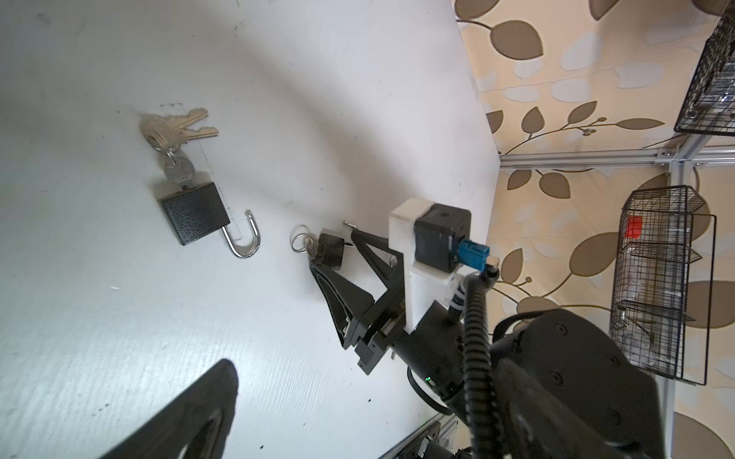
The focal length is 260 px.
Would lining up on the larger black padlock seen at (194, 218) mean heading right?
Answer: no
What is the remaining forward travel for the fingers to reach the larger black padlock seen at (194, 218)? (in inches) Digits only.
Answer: 3.4
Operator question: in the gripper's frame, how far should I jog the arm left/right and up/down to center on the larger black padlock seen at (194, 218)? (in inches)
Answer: left 4.2 / up 0.8
